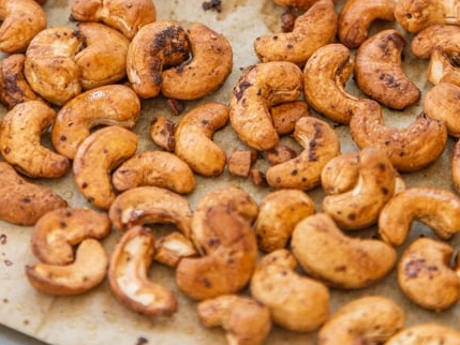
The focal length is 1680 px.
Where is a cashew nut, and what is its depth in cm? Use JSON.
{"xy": [340, 254], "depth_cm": 44.1}
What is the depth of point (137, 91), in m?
0.488
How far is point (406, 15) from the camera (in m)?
0.507
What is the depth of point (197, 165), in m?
0.470
